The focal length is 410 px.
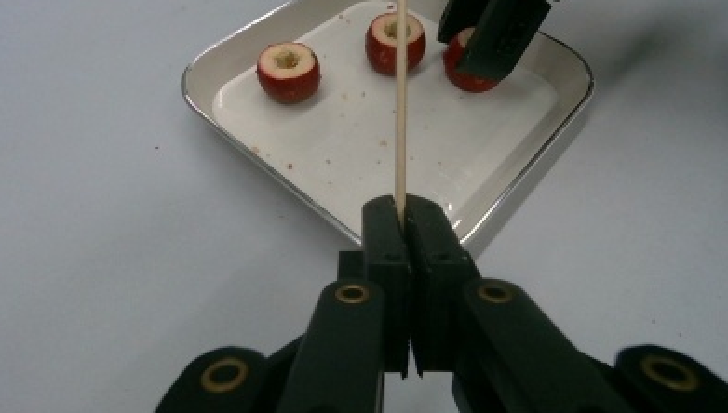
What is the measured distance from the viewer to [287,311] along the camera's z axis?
0.469 feet

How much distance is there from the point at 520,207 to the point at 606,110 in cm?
8.0

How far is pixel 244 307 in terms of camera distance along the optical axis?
14.3 cm

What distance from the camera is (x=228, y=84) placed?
0.201 metres

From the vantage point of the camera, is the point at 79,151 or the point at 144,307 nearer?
the point at 144,307

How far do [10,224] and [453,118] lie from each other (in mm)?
195

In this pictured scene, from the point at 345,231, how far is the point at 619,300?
0.104m

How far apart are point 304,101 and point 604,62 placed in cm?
16.5

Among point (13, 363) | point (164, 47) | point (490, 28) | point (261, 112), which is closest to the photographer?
point (13, 363)

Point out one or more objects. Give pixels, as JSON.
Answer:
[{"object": "thin wooden skewer", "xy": [401, 95]}]

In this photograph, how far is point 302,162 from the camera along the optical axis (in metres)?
0.176

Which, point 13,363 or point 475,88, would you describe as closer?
point 13,363

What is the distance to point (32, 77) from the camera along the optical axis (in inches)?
8.11

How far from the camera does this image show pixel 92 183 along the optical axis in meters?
0.171

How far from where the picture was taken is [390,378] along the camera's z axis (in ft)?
0.434

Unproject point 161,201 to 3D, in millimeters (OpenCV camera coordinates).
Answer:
(-85, -2, 167)

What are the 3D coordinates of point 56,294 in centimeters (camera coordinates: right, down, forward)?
(-11.2, 3.2, 14.4)

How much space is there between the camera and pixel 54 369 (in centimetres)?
13.1
